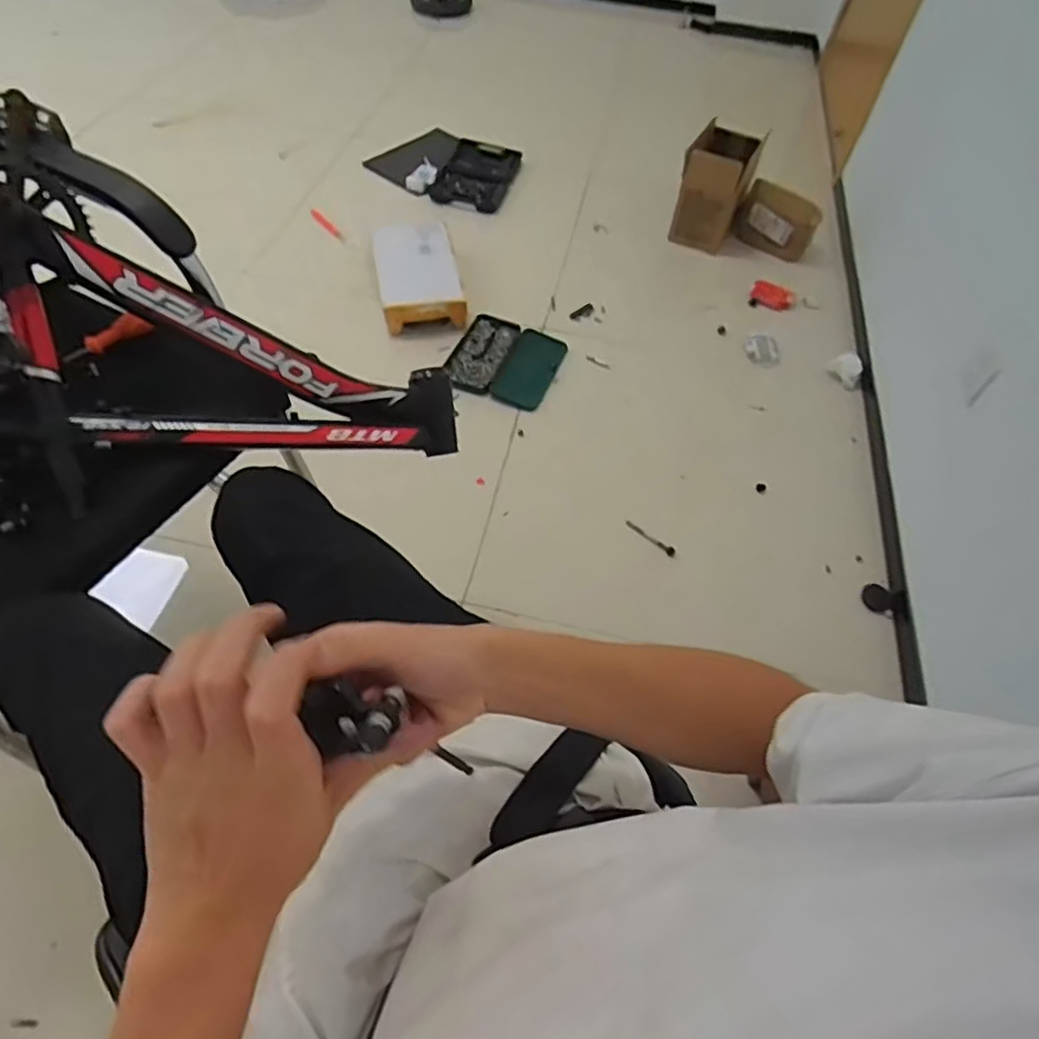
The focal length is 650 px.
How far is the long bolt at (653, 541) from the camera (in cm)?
130.7
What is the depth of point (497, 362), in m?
1.52
